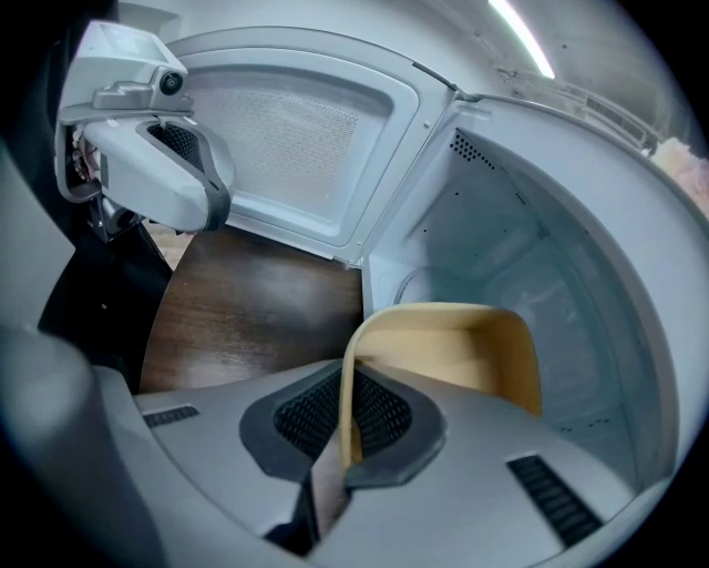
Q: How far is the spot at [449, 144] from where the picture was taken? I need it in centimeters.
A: From the viewpoint of this photo, the spot at [449, 144] is 11.1 centimeters away.
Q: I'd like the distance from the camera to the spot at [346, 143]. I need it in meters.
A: The spot at [346, 143] lies at roughly 0.136 meters from the camera.
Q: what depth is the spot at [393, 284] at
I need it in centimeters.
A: The spot at [393, 284] appears at a camera distance of 22.0 centimeters.
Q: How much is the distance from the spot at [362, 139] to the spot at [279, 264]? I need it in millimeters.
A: The actual distance between the spot at [362, 139] and the spot at [279, 264] is close to 182 millimeters.
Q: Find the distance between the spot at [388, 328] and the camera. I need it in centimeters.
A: The range from the camera to the spot at [388, 328] is 12.8 centimeters.
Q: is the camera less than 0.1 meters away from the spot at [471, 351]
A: no
